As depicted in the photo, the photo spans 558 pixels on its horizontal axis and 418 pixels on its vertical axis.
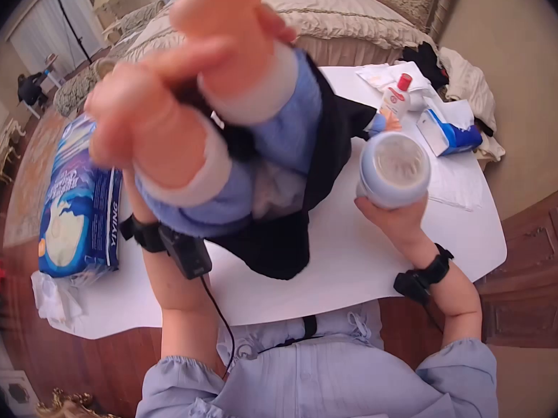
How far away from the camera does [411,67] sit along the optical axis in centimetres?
38.8

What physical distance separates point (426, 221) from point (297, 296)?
284 millimetres

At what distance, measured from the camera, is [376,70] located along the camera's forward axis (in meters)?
0.447

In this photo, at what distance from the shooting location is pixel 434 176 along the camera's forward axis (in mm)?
368

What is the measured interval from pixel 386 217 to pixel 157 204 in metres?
0.230

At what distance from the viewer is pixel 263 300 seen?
0.305 m

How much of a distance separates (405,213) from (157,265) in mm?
286

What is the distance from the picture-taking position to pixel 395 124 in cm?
32.8

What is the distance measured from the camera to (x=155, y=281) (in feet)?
0.716

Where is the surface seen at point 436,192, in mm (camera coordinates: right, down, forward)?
(316, -34, 358)

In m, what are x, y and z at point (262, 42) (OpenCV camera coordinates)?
(-0.008, -0.074, 0.076)

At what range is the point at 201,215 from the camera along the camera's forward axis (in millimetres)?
125

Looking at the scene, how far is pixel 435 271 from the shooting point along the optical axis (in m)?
0.252

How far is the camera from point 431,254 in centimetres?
25.0

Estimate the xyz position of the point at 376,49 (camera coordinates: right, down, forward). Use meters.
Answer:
(0.566, -0.952, 0.947)
